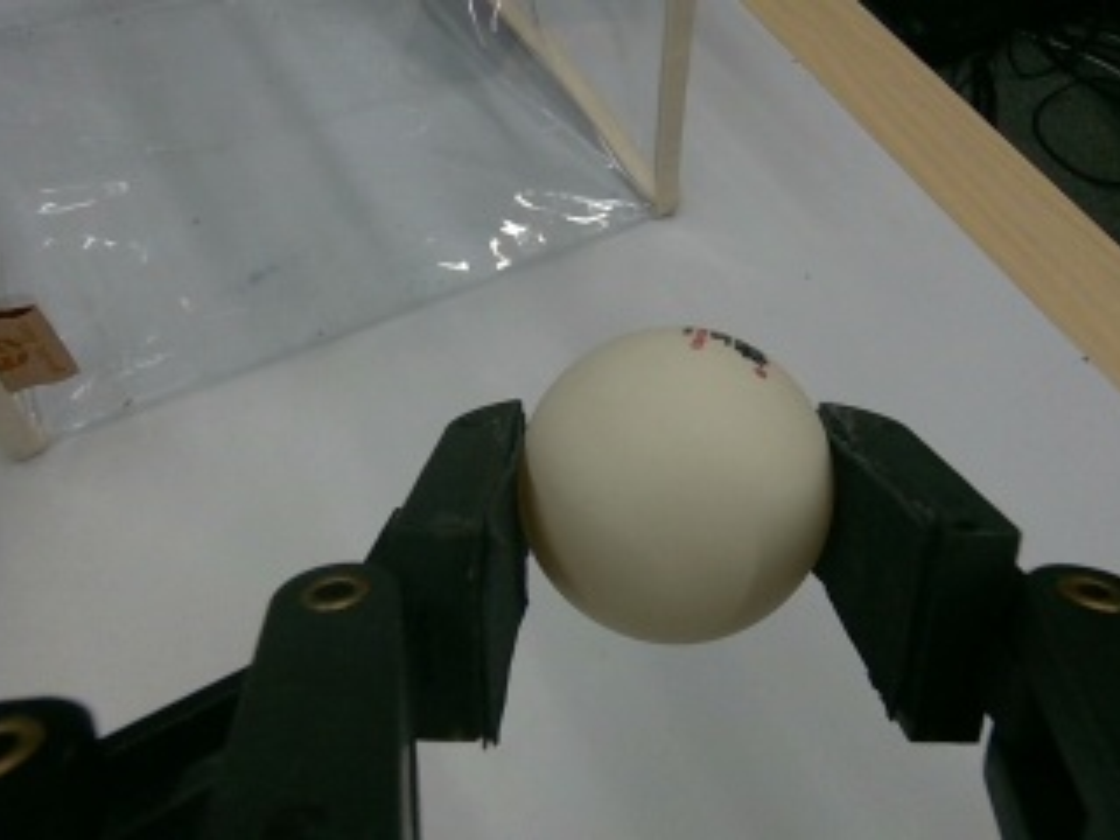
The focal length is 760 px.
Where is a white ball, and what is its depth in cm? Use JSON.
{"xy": [677, 481], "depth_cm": 8.0}
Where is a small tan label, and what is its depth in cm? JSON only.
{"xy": [12, 337], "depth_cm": 20.1}
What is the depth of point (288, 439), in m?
0.25
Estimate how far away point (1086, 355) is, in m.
0.34
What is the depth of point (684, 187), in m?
0.33
